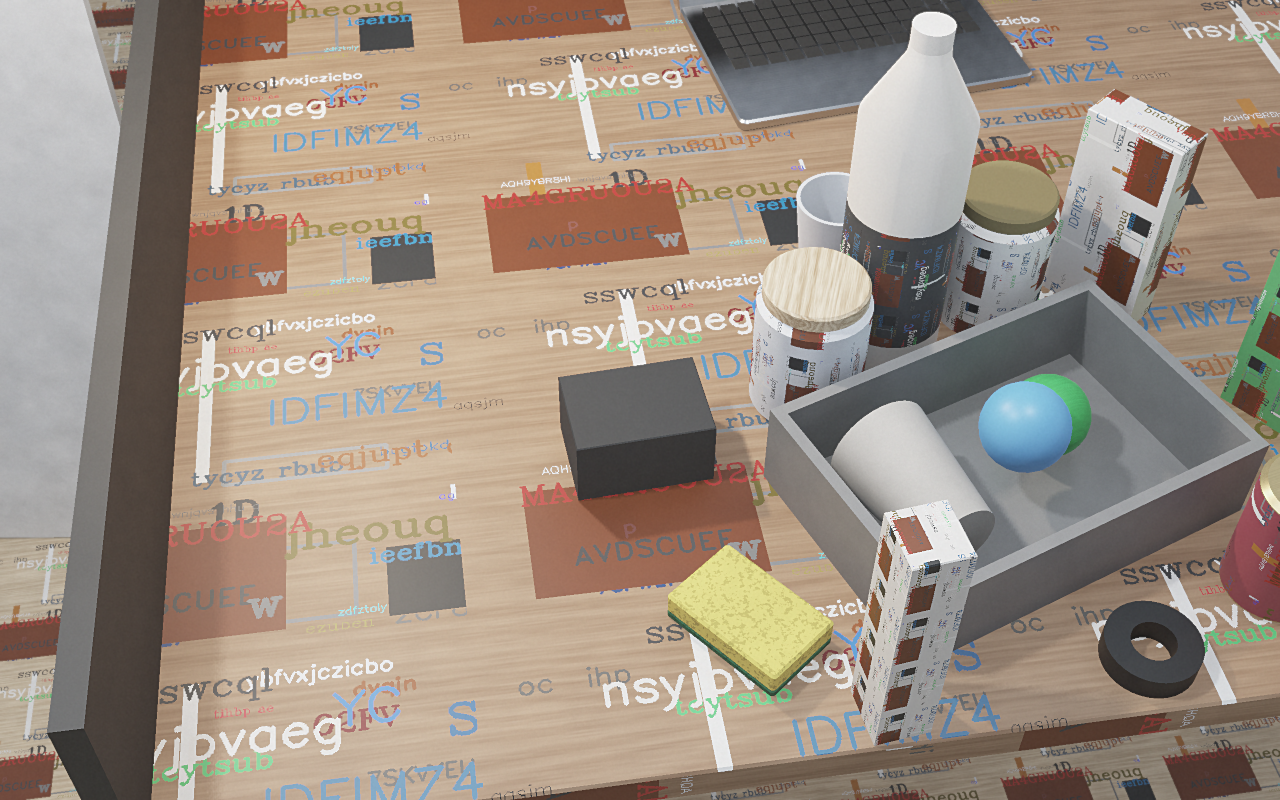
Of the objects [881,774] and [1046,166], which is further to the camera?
[881,774]

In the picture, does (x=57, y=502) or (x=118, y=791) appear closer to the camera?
(x=118, y=791)

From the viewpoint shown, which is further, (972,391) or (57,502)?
(57,502)

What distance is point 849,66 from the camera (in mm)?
1555

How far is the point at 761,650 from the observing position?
106.8cm

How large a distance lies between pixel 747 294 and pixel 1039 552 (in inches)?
15.22

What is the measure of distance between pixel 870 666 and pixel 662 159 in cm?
61.7

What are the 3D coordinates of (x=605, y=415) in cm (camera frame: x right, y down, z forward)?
(-2.6, 1.2, 116.9)

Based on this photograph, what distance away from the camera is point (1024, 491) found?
3.916 feet

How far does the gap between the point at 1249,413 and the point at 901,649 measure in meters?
0.457

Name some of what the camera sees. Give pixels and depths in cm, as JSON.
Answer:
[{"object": "jar", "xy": [1001, 243], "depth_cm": 122.3}, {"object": "ball", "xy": [1025, 427], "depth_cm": 111.5}]

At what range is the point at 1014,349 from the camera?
1247mm

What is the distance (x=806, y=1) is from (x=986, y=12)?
0.186 meters

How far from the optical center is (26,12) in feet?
4.982

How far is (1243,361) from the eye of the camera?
48.37 inches

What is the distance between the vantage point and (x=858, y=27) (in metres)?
1.602

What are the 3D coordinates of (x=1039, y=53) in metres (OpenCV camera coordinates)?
(0.406, -0.352, 1.593)

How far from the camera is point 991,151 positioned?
1.483 meters
